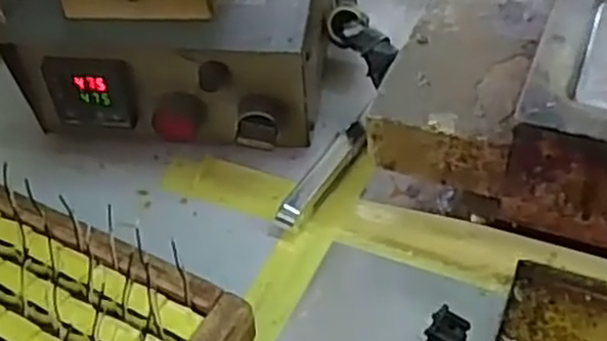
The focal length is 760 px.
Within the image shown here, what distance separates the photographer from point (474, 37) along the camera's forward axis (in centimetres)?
41.5

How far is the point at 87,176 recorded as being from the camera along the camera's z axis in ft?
1.525

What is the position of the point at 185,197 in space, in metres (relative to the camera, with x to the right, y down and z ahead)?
(-0.071, 0.016, 0.455)

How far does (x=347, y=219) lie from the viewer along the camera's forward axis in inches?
17.28

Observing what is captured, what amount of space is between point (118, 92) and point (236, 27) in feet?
0.275

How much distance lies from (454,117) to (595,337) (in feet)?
0.414

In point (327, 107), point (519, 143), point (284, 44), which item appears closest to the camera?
point (519, 143)

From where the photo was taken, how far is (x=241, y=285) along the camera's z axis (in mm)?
403

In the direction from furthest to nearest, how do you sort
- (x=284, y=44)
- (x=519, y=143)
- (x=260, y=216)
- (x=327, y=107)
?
(x=327, y=107) → (x=260, y=216) → (x=284, y=44) → (x=519, y=143)

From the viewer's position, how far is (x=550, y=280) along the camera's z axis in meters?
0.395

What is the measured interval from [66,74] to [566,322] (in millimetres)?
302

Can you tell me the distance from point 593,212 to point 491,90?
75 mm

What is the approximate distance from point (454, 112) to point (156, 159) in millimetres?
200

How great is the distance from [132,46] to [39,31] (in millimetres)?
55

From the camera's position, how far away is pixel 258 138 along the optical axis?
0.434 m

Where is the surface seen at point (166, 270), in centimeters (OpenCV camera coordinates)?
(-6.8, 5.0, 37.6)

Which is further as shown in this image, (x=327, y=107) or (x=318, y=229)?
(x=327, y=107)

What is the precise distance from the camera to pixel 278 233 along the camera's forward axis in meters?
0.435

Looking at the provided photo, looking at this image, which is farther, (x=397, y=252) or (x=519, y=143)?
(x=397, y=252)

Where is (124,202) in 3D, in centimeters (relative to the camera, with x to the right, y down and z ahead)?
(-10.7, 1.9, 44.8)

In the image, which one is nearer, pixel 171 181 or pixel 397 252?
pixel 397 252

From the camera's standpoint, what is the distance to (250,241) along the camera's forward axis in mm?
430

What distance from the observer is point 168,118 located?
1.458 ft
